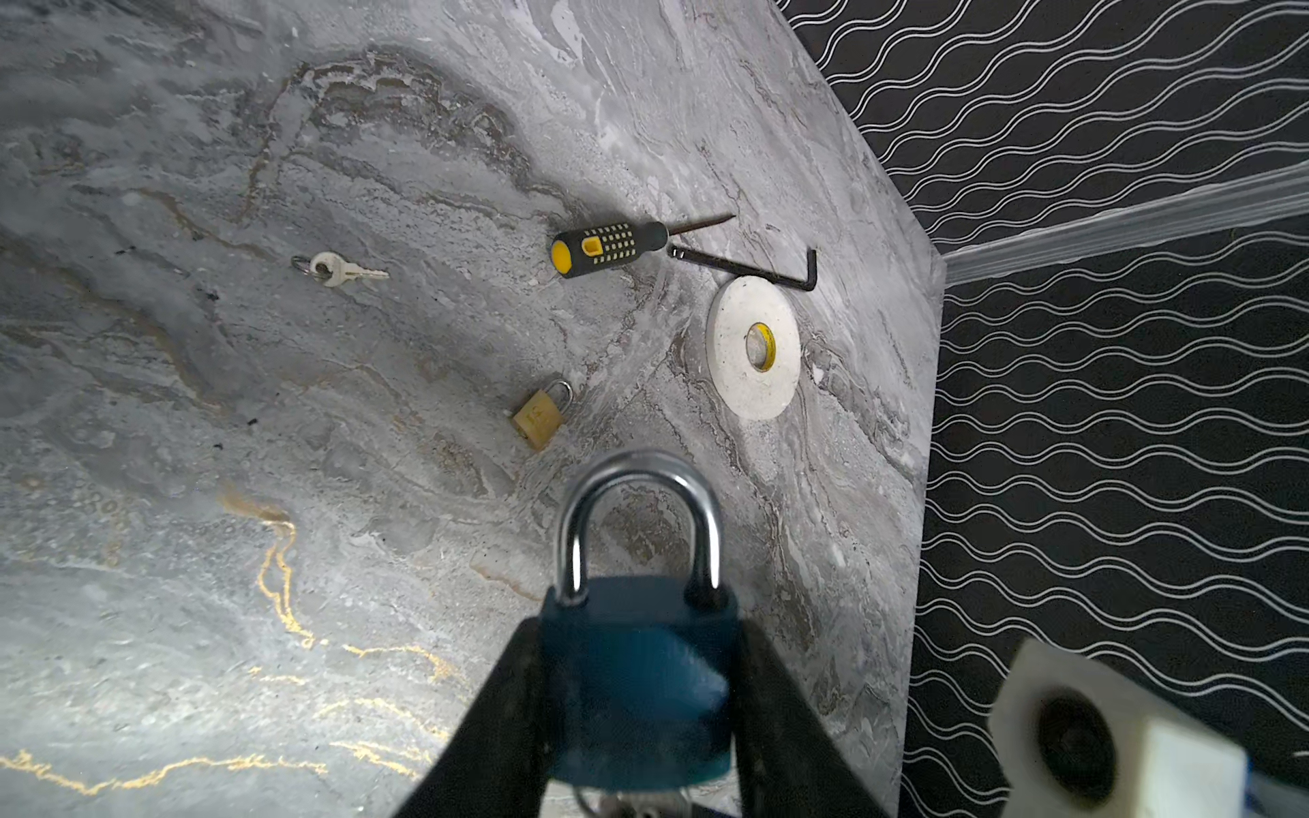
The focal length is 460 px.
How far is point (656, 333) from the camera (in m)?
0.34
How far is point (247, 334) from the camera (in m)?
0.20
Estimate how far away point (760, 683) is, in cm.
7.9
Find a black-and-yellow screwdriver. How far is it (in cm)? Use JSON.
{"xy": [611, 245], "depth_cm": 28.6}
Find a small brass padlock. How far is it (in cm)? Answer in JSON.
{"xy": [538, 418], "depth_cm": 26.7}
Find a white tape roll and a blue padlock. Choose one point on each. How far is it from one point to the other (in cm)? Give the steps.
White tape roll: at (752, 311), depth ≈ 39.9 cm
Blue padlock: at (638, 637), depth ≈ 8.0 cm
Gap across the image ≈ 13.9 cm
Depth gap = 39.9 − 8.0 = 31.9 cm
Straight-line distance = √(gap across the image² + depth gap²) = √(13.9² + 31.9²) = 34.8 cm
